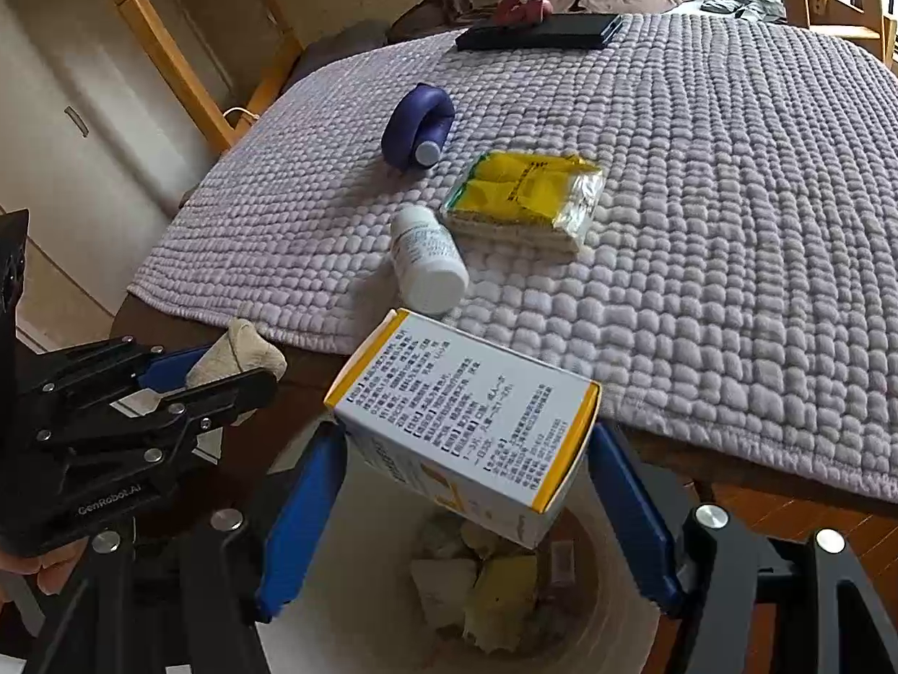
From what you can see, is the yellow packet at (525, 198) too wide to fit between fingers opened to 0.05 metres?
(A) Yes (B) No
A

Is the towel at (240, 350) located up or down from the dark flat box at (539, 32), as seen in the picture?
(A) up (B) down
B

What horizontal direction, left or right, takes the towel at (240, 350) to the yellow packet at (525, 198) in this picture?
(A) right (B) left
A

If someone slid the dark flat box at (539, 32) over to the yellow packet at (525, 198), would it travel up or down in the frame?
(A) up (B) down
B

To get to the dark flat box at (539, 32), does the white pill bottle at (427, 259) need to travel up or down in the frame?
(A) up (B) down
A

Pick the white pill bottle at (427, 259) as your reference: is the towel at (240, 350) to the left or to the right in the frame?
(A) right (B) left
B

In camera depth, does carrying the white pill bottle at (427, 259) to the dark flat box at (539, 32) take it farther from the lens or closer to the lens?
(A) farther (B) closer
A

